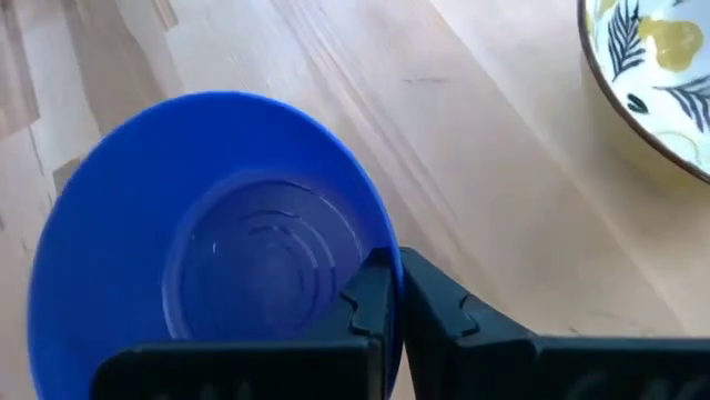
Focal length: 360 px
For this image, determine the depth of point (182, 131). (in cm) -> 12.4 cm
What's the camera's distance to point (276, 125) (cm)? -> 12.3 cm
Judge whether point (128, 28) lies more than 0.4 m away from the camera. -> nope
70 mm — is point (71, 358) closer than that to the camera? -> nope
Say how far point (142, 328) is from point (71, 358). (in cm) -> 2.4 cm
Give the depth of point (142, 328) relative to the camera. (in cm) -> 13.2 cm
